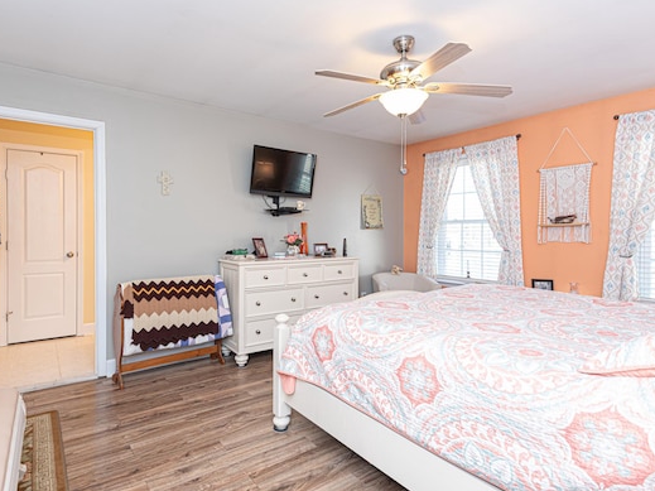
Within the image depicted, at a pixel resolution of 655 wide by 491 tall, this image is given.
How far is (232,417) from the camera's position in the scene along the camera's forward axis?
100 inches

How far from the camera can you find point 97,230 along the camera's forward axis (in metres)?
3.13

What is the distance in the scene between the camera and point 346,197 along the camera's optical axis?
4868 mm

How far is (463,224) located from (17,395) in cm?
451

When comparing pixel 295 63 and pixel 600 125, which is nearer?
pixel 295 63

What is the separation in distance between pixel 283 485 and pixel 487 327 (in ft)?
4.03

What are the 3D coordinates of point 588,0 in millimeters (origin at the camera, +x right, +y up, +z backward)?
(1375, 1296, -2093)

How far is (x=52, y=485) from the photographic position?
1.80 m

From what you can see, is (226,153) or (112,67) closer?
(112,67)

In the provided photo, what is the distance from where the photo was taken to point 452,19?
224cm

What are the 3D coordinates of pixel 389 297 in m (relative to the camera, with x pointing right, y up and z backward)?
(0.41, -0.35, -2.64)

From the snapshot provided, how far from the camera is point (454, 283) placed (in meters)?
4.91

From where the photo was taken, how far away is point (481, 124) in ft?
14.4

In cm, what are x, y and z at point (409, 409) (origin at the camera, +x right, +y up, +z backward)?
(32, -65, -157)

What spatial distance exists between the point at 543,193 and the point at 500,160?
1.92 ft

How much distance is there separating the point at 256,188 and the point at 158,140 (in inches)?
40.3

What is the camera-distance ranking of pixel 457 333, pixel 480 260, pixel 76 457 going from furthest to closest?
pixel 480 260
pixel 76 457
pixel 457 333

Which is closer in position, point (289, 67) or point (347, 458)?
point (347, 458)

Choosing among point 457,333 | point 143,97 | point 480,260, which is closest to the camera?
point 457,333

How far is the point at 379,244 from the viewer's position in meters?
5.26

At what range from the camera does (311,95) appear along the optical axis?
11.3 ft

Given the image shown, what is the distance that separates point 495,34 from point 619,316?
177cm

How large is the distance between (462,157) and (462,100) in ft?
4.08
